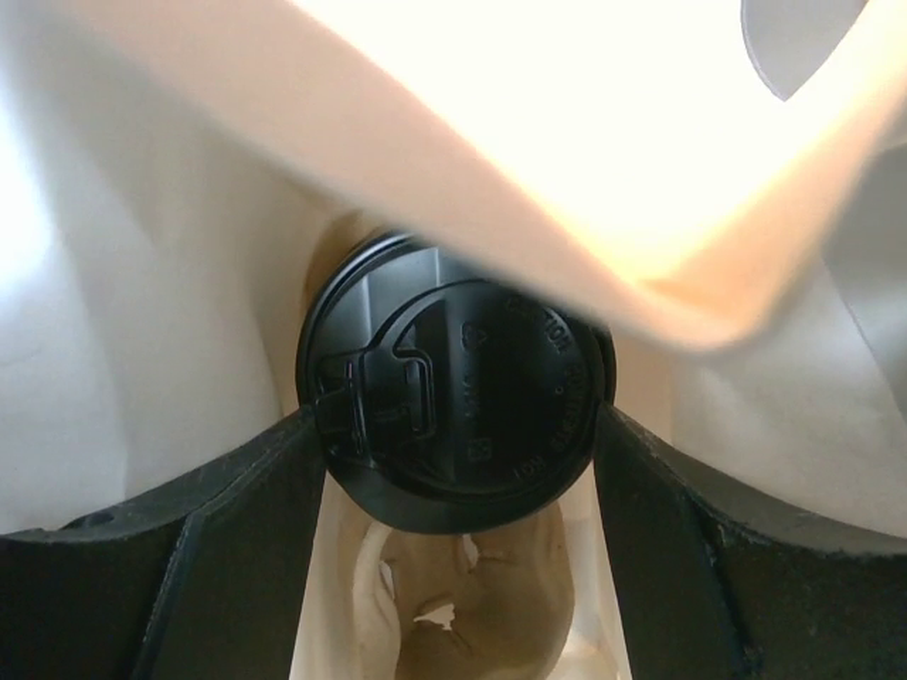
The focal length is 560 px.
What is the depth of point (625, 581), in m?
0.115
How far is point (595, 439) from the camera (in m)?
0.139
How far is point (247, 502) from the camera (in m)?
0.091
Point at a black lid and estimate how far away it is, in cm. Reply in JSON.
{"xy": [455, 390], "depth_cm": 14.3}
